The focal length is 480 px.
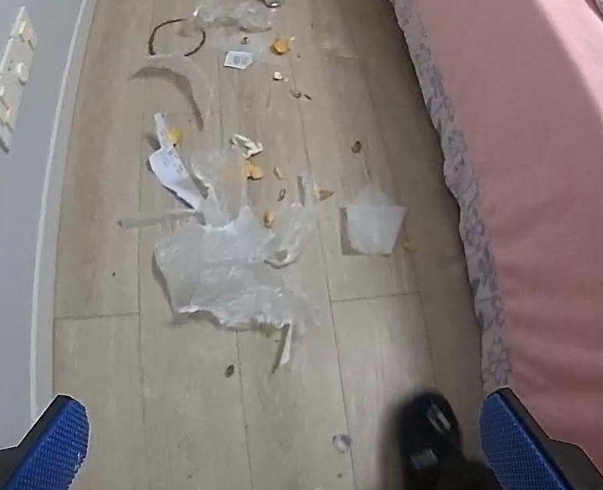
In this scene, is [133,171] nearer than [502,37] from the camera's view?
No

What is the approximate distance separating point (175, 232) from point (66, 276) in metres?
0.218

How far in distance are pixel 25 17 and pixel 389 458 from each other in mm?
962

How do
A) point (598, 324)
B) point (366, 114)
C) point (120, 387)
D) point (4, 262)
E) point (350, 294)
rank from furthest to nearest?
point (366, 114) → point (350, 294) → point (120, 387) → point (4, 262) → point (598, 324)

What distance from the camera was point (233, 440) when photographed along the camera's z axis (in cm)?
72.4

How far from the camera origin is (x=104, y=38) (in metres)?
1.049

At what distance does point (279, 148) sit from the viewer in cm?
95.7

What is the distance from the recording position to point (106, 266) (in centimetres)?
82.0

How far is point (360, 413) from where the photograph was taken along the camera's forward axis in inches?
30.05

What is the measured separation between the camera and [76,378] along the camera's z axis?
0.732 metres

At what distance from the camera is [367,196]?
0.930m

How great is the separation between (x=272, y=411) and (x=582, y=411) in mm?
474

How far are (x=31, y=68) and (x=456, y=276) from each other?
0.863 m

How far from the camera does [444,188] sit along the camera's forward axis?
958 millimetres

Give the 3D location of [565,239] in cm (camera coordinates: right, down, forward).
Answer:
(35.0, -1.0, 57.6)

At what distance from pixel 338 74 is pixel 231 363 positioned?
67.9 cm

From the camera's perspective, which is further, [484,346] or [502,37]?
[484,346]

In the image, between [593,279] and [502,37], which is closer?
[593,279]

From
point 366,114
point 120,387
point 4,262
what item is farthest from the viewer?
point 366,114

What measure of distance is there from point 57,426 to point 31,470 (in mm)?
16

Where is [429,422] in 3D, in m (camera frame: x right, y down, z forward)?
(0.210, 0.284, 0.731)

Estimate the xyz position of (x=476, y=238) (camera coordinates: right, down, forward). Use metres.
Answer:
(0.313, -0.014, 0.831)

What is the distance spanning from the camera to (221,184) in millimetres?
908
